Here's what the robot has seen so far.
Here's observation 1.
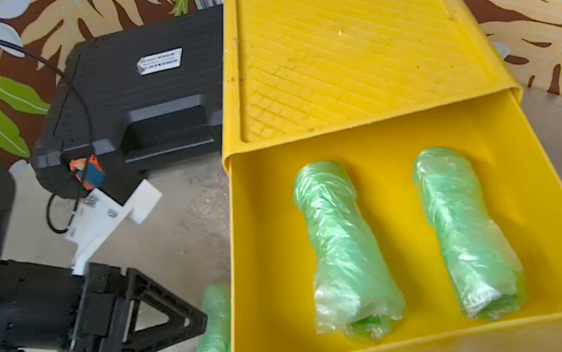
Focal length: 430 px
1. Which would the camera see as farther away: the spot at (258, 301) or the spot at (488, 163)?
The spot at (488, 163) is farther.
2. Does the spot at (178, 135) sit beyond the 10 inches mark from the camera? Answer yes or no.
yes
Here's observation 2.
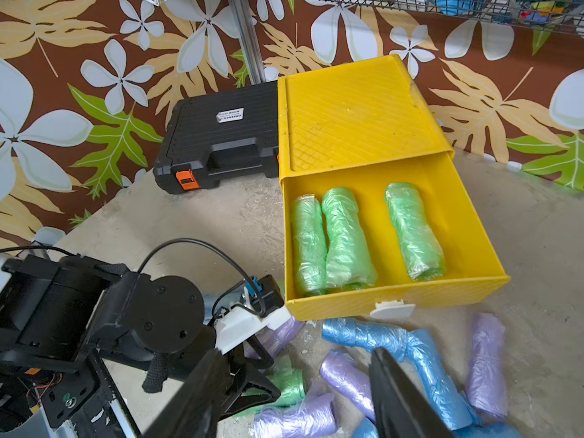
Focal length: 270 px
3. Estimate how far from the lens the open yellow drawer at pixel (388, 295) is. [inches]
9.2 inches from the camera.
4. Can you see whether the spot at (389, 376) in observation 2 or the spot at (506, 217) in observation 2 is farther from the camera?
The spot at (506, 217) in observation 2, I'd say.
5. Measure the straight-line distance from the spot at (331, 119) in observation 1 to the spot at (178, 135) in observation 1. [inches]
Somewhere around 14.0 inches.
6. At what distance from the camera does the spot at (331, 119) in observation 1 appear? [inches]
It's roughly 10.9 inches from the lens.
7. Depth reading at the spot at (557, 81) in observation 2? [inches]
16.2 inches from the camera.
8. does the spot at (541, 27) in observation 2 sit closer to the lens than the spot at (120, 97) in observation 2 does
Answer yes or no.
yes
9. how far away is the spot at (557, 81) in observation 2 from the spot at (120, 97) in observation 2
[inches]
It comes to 33.5 inches.
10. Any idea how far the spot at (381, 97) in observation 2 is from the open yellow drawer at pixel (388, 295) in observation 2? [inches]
Best guess: 9.4 inches.
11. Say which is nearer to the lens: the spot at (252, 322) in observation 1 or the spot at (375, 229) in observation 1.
The spot at (252, 322) in observation 1 is nearer the lens.
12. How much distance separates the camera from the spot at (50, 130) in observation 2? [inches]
Somewhere near 22.0 inches.
